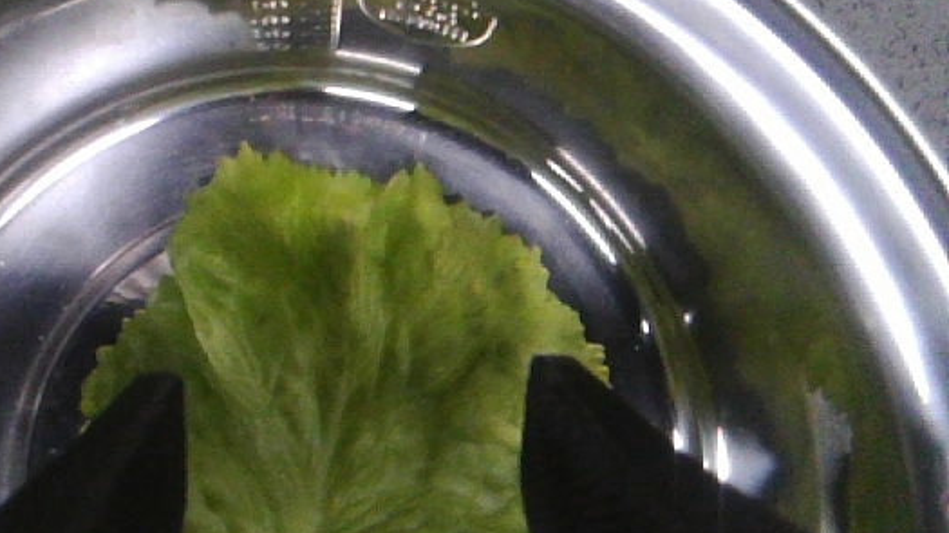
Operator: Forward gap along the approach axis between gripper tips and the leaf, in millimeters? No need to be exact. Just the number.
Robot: 33
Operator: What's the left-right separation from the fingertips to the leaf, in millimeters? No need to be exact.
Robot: right 1
